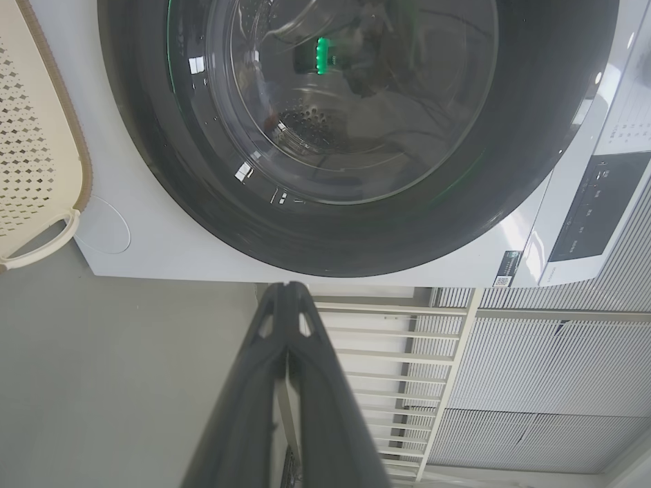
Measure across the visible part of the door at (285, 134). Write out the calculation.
True size ≈ 44.0 cm
Edge pixels: (130, 134), (573, 134)
Size in pixels = 573 − 130 = 443 px
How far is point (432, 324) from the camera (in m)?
1.529
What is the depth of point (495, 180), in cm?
35.1
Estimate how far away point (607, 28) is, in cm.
25.9
